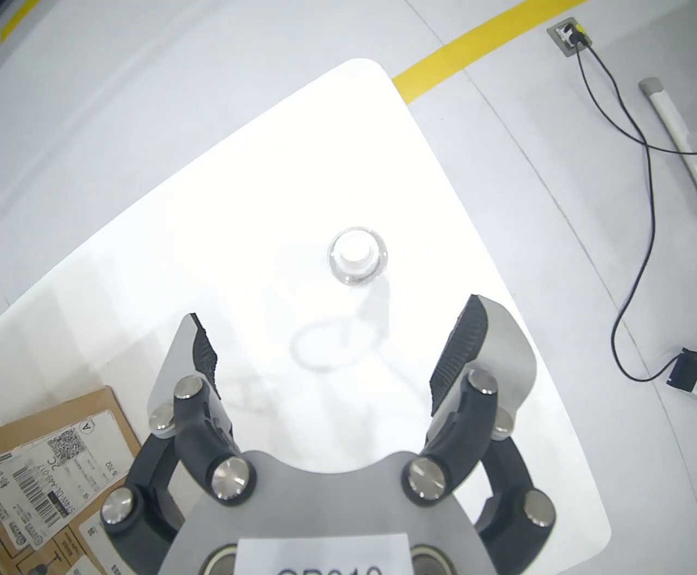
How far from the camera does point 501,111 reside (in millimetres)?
802

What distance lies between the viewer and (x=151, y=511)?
0.201ft

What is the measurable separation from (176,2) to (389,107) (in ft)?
4.38

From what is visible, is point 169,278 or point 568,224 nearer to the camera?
point 169,278

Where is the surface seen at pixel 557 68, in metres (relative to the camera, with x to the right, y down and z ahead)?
(0.725, -0.702, 0.774)

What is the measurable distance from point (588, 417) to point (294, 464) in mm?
983

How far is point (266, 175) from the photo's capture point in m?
0.27

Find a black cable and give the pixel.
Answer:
(653, 206)

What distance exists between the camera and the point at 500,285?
0.24 meters

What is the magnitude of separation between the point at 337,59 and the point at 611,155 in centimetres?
94.7

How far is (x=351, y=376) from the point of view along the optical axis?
10.43 inches

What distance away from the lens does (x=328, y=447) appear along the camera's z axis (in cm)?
27.1

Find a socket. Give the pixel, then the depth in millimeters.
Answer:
(569, 35), 765 millimeters

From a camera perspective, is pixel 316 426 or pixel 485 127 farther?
pixel 485 127

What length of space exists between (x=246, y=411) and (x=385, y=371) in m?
0.15

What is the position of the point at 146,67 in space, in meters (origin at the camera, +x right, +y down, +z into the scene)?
(-0.734, -0.832, 0.950)

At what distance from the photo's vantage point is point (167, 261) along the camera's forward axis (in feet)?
0.94

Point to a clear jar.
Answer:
(356, 262)

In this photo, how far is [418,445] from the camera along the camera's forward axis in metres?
0.26

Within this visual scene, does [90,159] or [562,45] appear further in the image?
[90,159]
